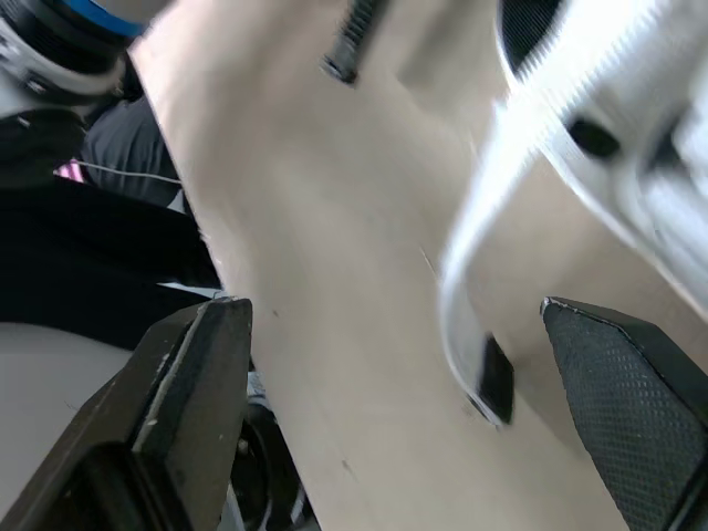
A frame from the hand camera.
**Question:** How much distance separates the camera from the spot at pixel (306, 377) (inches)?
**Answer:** Its depth is about 7.2 inches.

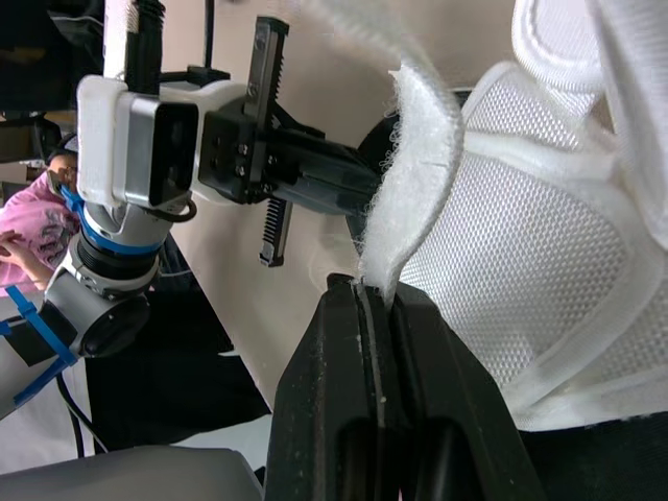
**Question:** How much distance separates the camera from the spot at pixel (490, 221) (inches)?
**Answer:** Its depth is about 5.8 inches.

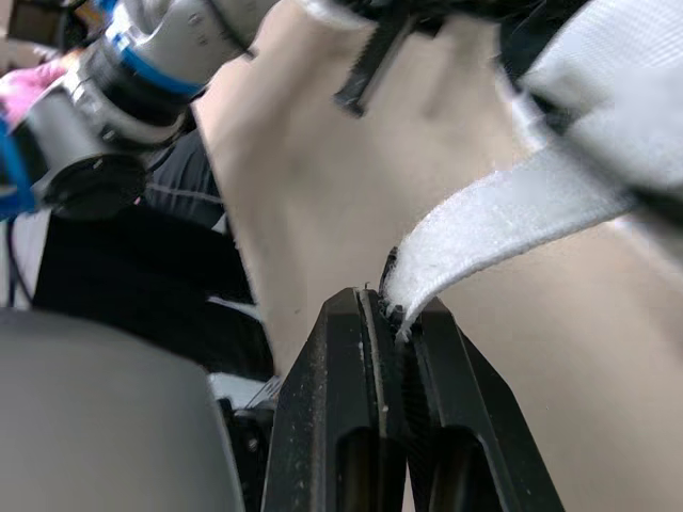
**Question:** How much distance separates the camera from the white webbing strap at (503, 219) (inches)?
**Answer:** Its depth is about 2.6 inches.

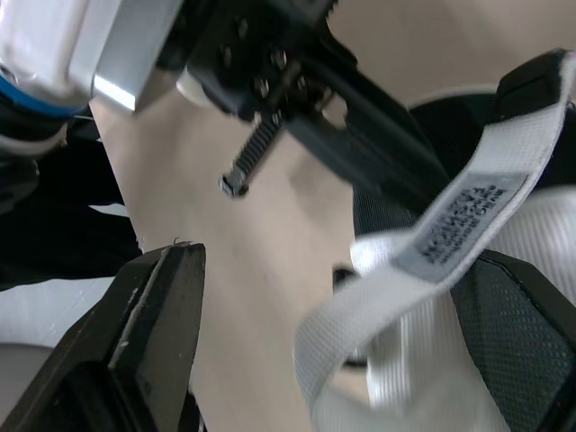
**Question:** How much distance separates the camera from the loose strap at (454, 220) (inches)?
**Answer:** Its depth is about 3.4 inches.

